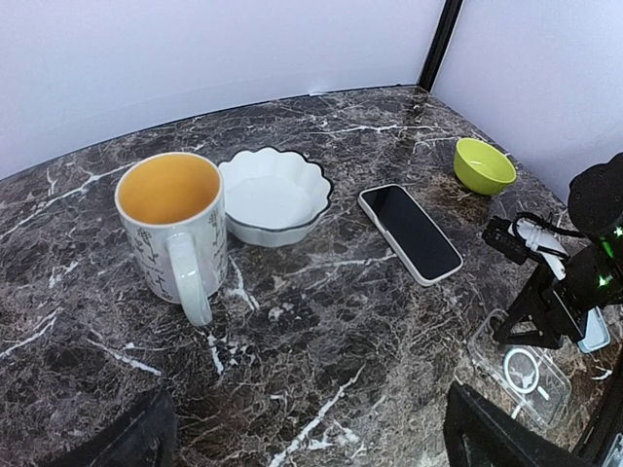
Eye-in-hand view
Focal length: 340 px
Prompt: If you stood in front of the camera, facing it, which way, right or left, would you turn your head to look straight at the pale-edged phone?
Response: left

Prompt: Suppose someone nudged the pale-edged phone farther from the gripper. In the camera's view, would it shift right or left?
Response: right

